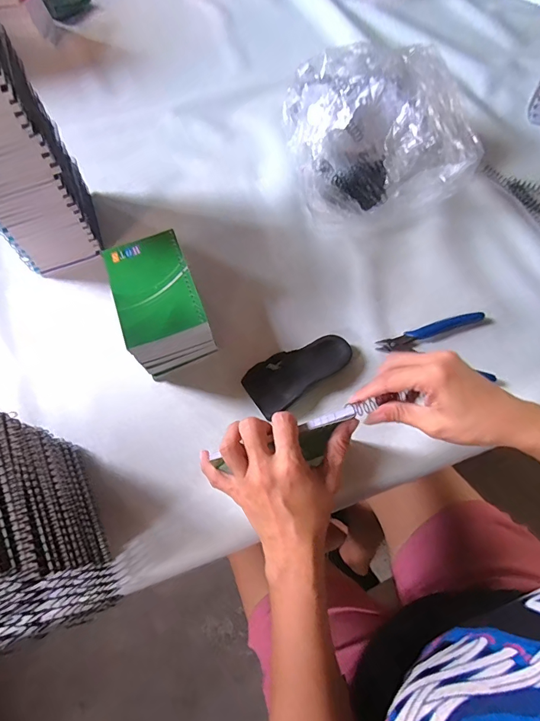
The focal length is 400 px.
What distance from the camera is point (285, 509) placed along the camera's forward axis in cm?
31.5

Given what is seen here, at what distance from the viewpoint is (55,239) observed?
0.49 meters

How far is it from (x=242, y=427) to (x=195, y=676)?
3.220ft

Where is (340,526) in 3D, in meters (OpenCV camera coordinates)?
(0.142, 0.337, 0.808)

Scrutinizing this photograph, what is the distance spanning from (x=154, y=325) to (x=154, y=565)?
0.736 ft

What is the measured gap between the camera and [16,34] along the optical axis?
69.3 cm

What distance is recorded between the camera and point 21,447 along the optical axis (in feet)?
1.02

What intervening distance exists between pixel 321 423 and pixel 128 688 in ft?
3.48

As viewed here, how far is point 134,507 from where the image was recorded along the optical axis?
394 mm

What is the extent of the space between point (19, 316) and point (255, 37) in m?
0.64

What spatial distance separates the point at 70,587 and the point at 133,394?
209 mm

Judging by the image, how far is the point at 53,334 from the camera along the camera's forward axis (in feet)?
1.62

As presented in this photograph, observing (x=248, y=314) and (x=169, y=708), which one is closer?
(x=248, y=314)

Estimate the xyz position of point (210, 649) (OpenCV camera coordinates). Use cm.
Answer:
(-15.0, 72.9, 99.5)

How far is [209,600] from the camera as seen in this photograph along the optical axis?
3.396 ft

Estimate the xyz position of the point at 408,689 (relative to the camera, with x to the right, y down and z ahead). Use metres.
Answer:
(0.089, 0.210, 0.253)

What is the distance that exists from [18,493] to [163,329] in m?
0.18

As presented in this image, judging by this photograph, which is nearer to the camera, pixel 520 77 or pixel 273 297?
pixel 273 297

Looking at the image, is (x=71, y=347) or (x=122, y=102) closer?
(x=71, y=347)

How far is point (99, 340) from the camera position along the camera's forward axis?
49.1 cm

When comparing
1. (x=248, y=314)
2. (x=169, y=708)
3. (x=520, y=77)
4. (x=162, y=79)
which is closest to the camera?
(x=248, y=314)

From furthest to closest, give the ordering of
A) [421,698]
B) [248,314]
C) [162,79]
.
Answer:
[162,79]
[248,314]
[421,698]

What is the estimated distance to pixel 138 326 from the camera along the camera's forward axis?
38.8 cm
